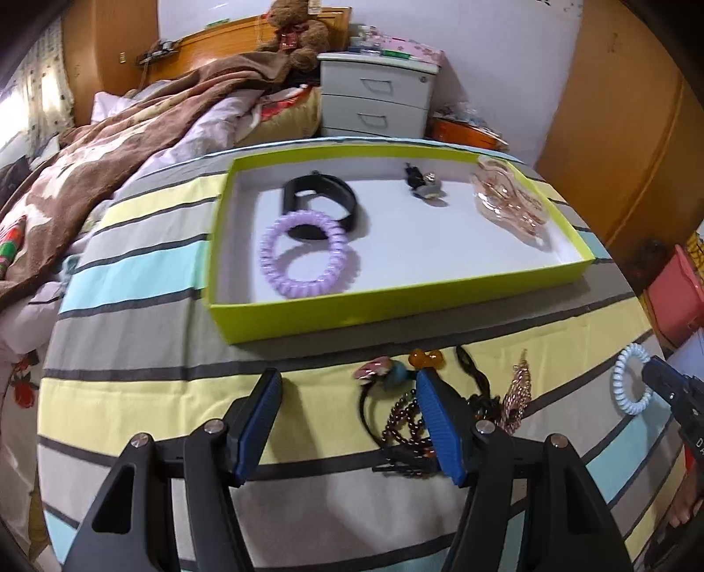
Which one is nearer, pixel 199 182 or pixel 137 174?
pixel 199 182

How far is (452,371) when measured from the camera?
13.3 centimetres

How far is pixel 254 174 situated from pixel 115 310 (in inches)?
6.05

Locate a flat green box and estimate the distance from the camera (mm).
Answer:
(396, 304), 132 mm

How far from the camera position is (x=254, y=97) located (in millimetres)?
635

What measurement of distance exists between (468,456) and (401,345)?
8.0cm

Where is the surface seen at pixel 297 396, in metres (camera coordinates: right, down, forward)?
(-0.024, 0.044, 0.121)

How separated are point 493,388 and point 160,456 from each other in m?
0.156

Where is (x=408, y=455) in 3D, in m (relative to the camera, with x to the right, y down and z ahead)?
(0.028, 0.069, 0.107)

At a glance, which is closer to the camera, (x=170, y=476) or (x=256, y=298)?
(x=170, y=476)

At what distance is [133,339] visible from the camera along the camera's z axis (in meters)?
0.127

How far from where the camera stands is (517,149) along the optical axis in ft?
3.401

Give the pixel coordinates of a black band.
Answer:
(321,205)

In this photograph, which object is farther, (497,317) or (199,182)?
(199,182)

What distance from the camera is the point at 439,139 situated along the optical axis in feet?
3.104

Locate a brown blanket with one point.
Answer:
(132, 132)

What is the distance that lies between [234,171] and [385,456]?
0.217 metres

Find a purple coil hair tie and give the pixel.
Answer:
(306,255)

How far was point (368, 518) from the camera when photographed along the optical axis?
9.0 centimetres

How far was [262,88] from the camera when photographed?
663 millimetres

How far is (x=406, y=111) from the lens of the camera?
0.747 meters
